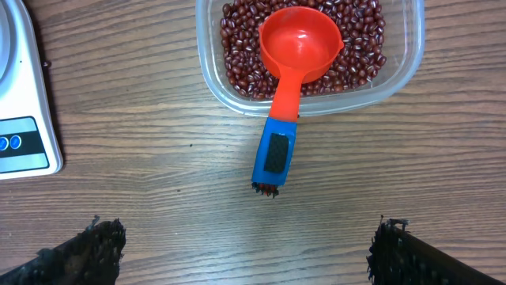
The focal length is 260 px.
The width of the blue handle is 2.3 cm.
